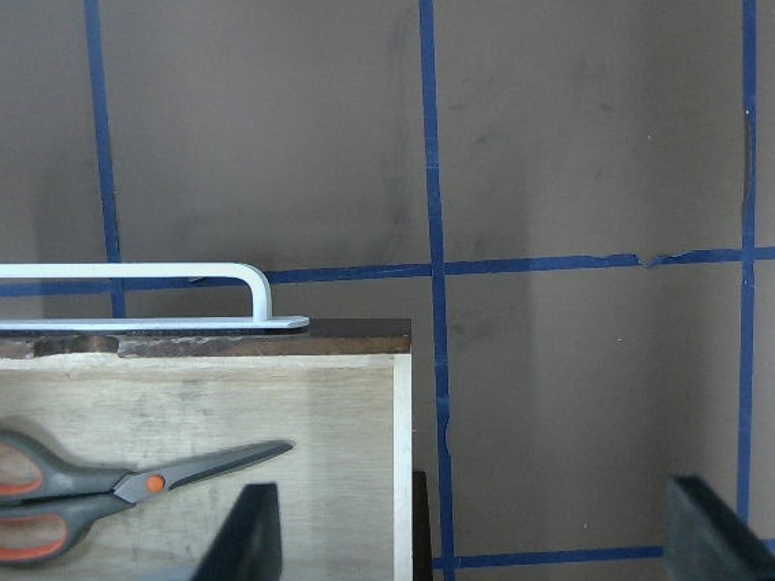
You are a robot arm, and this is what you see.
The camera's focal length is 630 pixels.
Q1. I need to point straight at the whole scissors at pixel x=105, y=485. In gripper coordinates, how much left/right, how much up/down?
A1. left by 19.5 centimeters; down by 9.1 centimeters

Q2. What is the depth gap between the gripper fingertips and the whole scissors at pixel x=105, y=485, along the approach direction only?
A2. about 19.9 centimeters

